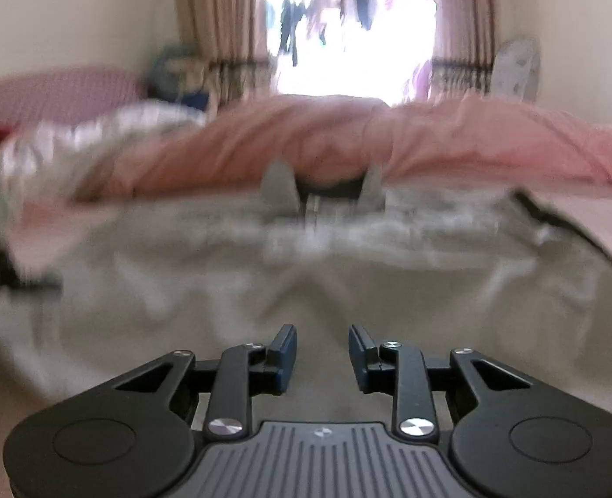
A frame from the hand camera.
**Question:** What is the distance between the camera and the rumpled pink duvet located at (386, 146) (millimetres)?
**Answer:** Roughly 615 mm.

